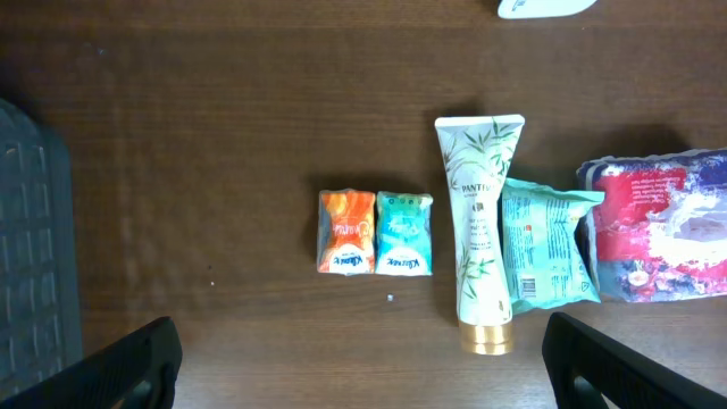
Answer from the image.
- Give the along-axis distance from the fingertip plane to the teal pouch at pixel (x=549, y=280).
- The along-axis distance from the fingertips to the teal pouch at pixel (x=549, y=280) works out to 19.8 cm.
- how far r the fingers from the Pantene tube at pixel (x=478, y=138)
- The distance from the fingertips to the Pantene tube at pixel (x=478, y=138) is 26.5 cm.
- Is the gripper more to the left than the orange packet at pixel (x=347, y=257) is?
- no
- Need the left-right offset of the teal pouch at pixel (x=549, y=280) wrt the fingertips.
- Compared with the fingertips, the teal pouch at pixel (x=549, y=280) sits off to the side by 16.7 cm right.
- In the approach direction, what's the distance between the fingertips and the orange packet at pixel (x=347, y=257)?
- Counting only the direction the gripper points, the orange packet at pixel (x=347, y=257) is ahead of the jaw tips by 20.5 cm.
